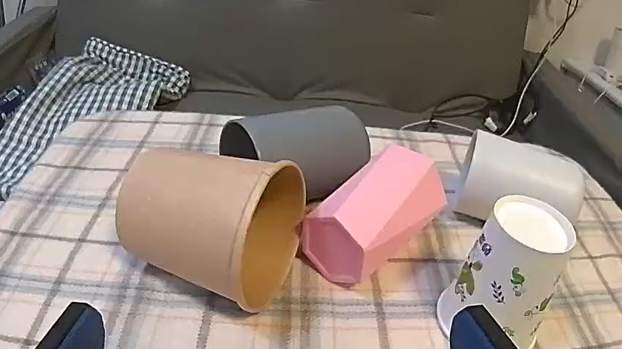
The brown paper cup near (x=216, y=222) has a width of 2.8 inches.
